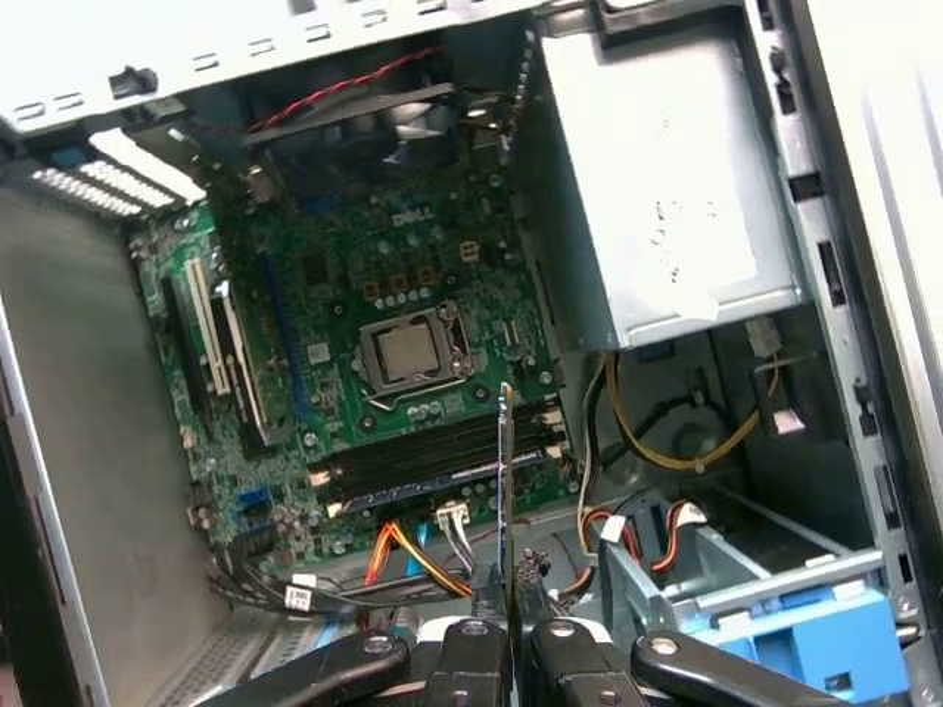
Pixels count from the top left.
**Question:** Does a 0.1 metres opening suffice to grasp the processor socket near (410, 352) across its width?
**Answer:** Yes

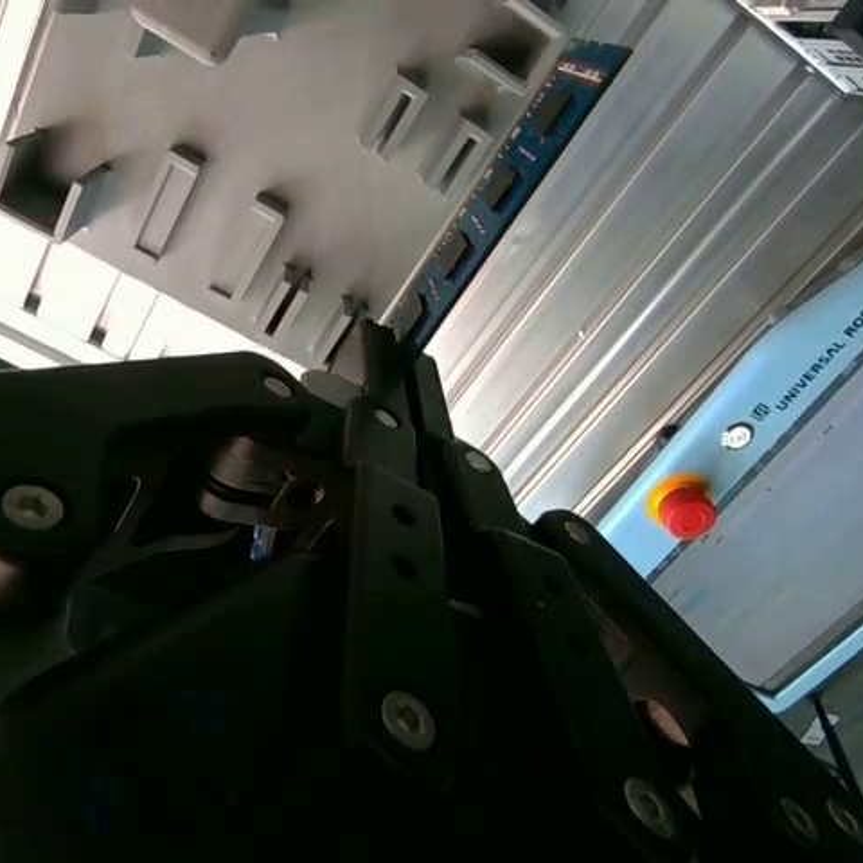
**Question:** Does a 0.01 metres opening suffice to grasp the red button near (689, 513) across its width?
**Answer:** No

